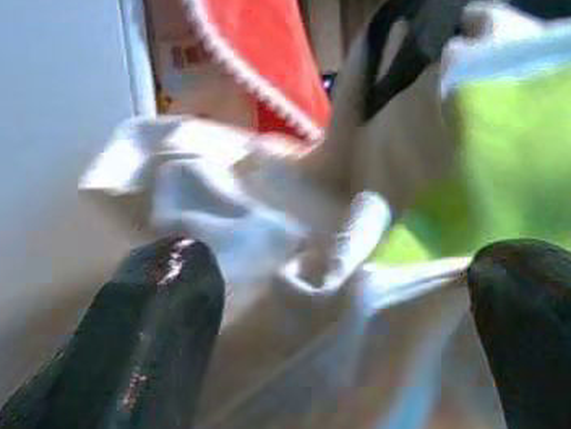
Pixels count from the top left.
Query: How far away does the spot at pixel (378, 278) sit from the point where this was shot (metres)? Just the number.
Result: 0.110
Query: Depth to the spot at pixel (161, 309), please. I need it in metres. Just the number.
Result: 0.076
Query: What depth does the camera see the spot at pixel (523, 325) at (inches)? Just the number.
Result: 3.2
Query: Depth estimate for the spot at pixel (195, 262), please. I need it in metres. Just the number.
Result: 0.094
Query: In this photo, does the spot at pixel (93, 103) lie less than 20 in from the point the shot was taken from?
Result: yep
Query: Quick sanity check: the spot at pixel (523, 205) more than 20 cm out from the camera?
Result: nope
